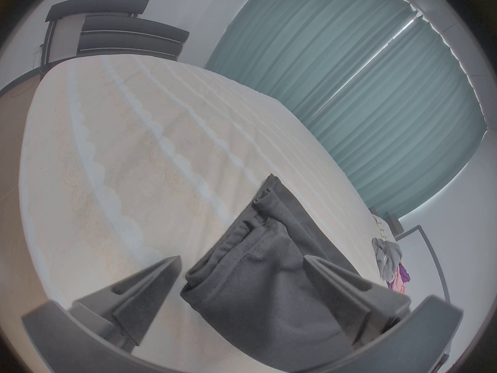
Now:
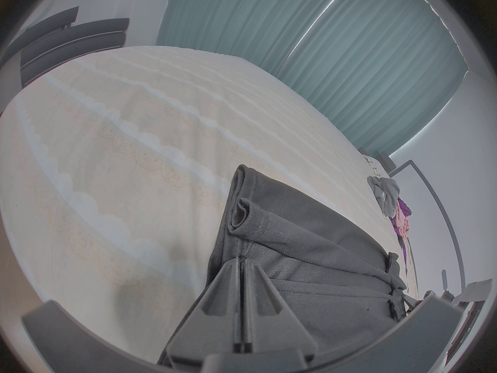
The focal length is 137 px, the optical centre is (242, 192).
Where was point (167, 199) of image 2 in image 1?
[183, 221]
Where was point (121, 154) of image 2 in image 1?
[154, 167]
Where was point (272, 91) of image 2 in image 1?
[298, 140]
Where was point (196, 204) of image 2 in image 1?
[206, 233]
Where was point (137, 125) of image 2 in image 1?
[175, 146]
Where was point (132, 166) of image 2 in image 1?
[161, 182]
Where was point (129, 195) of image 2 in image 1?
[152, 207]
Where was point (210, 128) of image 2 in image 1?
[236, 167]
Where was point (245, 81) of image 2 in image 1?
[276, 126]
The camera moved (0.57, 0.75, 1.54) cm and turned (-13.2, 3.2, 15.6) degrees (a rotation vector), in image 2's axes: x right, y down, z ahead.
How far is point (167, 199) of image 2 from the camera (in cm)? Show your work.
In image 1: (183, 221)
Lens distortion: too large to triangulate
Depth ≈ 9.4 cm
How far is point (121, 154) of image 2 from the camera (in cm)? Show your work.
In image 1: (154, 167)
Lens distortion: too large to triangulate
Depth ≈ 9.1 cm
